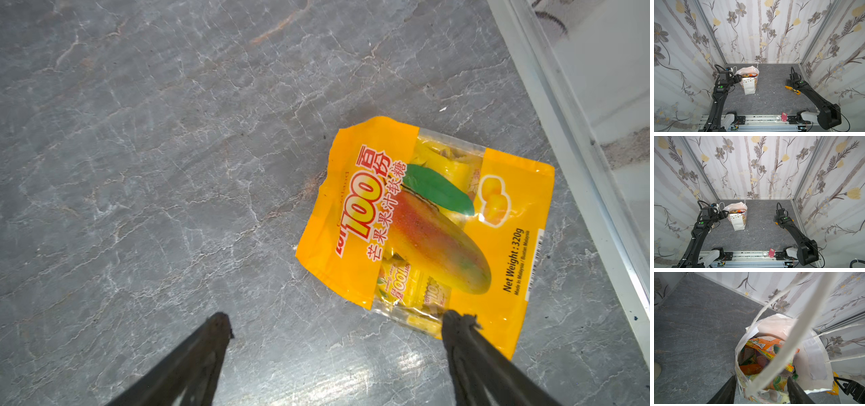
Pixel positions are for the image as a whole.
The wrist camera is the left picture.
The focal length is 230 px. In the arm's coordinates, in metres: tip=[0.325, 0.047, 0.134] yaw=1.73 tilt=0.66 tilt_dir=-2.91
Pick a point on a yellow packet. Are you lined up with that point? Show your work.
Yellow packet: at (422, 217)
Where the gripper would land if lowered vertically: (337, 289)
Error right in the picture ≈ 0.062 m
Error up in the picture ≈ 0.048 m
Picture right, in the arm's axes = (cos(yaw), sin(yaw)) = (cos(1.73), sin(1.73)) = (-0.159, 0.987)
Picture up, in the arm's axes = (-sin(yaw), cos(yaw)) = (-0.987, -0.159)
Move = error right × picture right + error up × picture up = 0.062 × (-0.159, 0.987) + 0.048 × (-0.987, -0.159) = (-0.057, 0.054) m
New position = tip + move = (0.325, 0.047) + (-0.057, 0.054) = (0.268, 0.101) m
Length of the move = √((-0.057)² + 0.054²) = 0.079 m
Lined up (within 0.02 m)? 0.079 ≥ 0.02, so no
